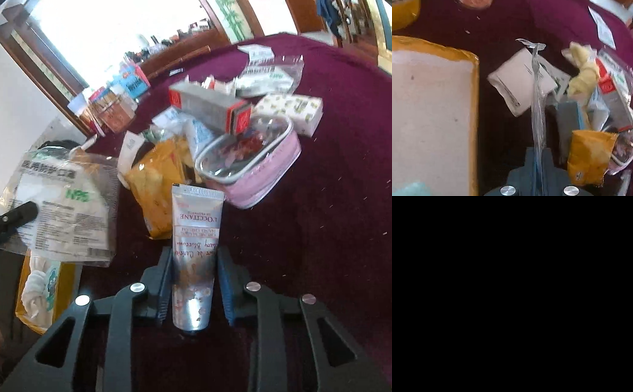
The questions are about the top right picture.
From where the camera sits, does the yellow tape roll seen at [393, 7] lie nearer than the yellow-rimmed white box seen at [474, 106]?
Nope
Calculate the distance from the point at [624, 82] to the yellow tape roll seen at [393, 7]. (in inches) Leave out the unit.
20.5
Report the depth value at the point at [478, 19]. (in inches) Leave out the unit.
14.3
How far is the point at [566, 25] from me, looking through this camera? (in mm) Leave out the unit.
484
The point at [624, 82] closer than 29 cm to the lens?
Nope
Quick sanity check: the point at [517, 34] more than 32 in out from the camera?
Nope
